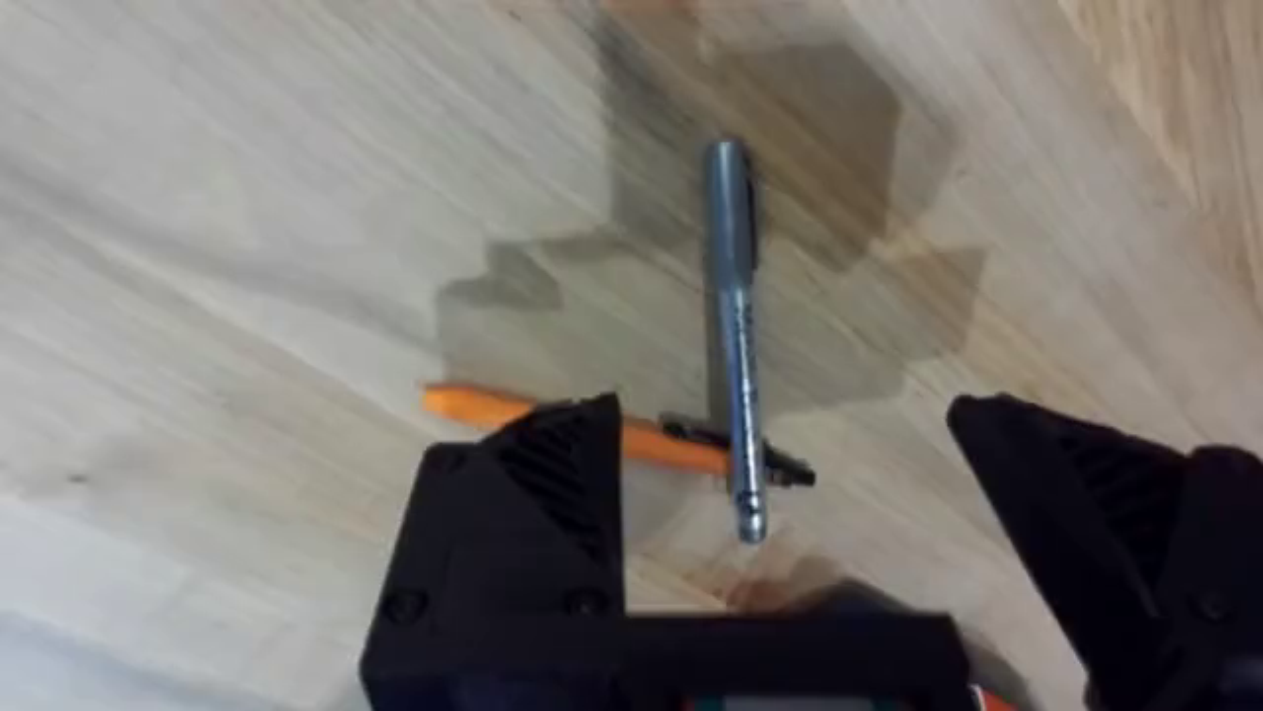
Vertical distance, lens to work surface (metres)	0.214
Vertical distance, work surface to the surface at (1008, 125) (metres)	0.000
